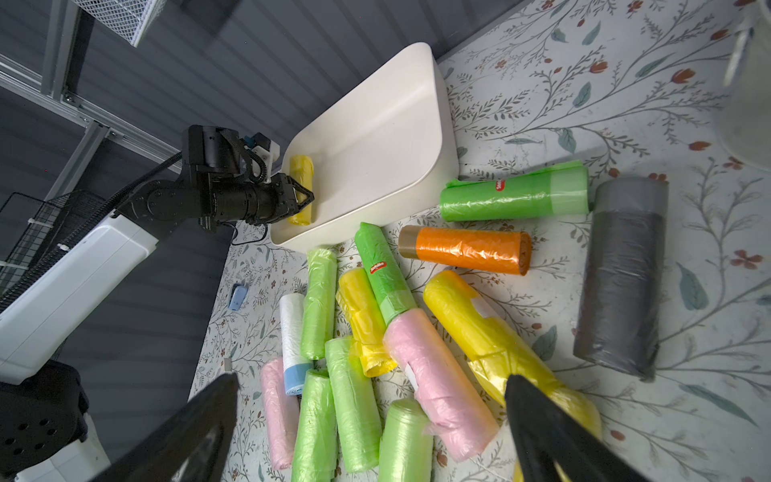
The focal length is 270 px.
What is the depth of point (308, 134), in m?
0.577
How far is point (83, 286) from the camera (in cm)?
29.3
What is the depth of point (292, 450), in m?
0.362
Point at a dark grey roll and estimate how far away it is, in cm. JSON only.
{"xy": [621, 283], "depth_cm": 20.8}
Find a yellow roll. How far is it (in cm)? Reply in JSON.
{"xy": [301, 171], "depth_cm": 54.2}
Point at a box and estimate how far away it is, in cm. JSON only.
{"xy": [376, 137], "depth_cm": 53.1}
